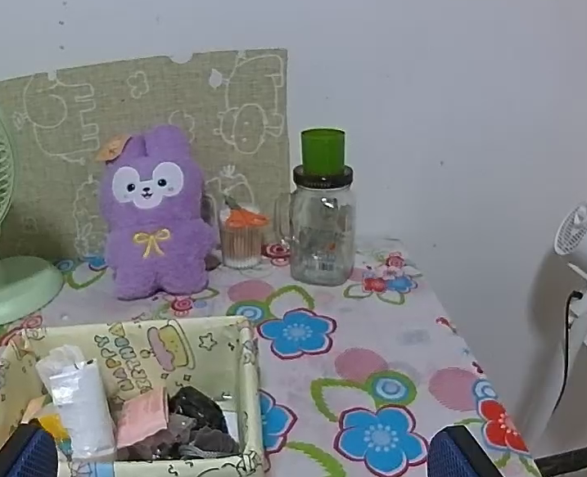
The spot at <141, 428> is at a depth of 12.2 inches.
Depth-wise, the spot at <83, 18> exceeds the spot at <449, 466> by 19.1 inches.
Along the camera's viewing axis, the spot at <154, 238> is 23.0 inches out.
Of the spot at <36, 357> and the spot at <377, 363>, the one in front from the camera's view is the spot at <36, 357>.
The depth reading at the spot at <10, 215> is 26.6 inches.
